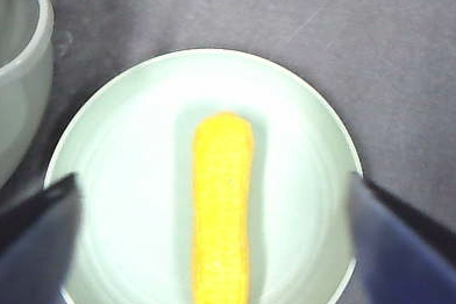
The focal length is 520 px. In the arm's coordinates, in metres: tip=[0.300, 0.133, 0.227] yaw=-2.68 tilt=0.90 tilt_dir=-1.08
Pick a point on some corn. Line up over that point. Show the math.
Corn: at (220, 214)
Where the gripper would land: (221, 297)
Offset right in the image ≈ -0.001 m
Offset up in the image ≈ 0.044 m
Image right, in the arm's axes = (cos(yaw), sin(yaw)) = (cos(-2.68), sin(-2.68)) = (-0.895, -0.445)
Image up, in the arm's axes = (-sin(yaw), cos(yaw)) = (0.445, -0.895)
Move = offset right * image right + offset up * image up = -0.001 * (-0.895, -0.445) + 0.044 * (0.445, -0.895) = (0.020, -0.039) m
New position = tip + move = (0.300, 0.133) + (0.020, -0.039) = (0.320, 0.094) m
Length of the move = sqrt(0.020^2 + (-0.039)^2) = 0.044 m
Lined up before the move (within 0.02 m)? 0.044 >= 0.02, so no
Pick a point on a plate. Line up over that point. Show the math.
Plate: at (126, 192)
Where the gripper would land: (221, 297)
Offset right in the image ≈ -0.064 m
Offset up in the image ≈ 0.069 m
Image right, in the arm's axes = (cos(yaw), sin(yaw)) = (cos(-2.68), sin(-2.68)) = (-0.895, -0.445)
Image up, in the arm's axes = (-sin(yaw), cos(yaw)) = (0.445, -0.895)
Move = offset right * image right + offset up * image up = -0.064 * (-0.895, -0.445) + 0.069 * (0.445, -0.895) = (0.088, -0.033) m
New position = tip + move = (0.300, 0.133) + (0.088, -0.033) = (0.388, 0.100) m
Length of the move = sqrt(0.088^2 + (-0.033)^2) = 0.094 m
Lined up before the move (within 0.02 m)? 0.094 >= 0.02, so no
